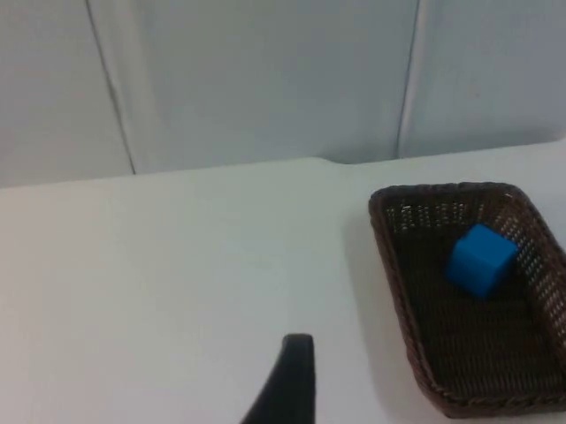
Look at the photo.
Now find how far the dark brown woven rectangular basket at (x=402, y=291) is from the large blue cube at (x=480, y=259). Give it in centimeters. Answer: 9.9 centimetres
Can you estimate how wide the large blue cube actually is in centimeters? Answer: 6.0 centimetres
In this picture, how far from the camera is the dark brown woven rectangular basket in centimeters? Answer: 53.7 centimetres
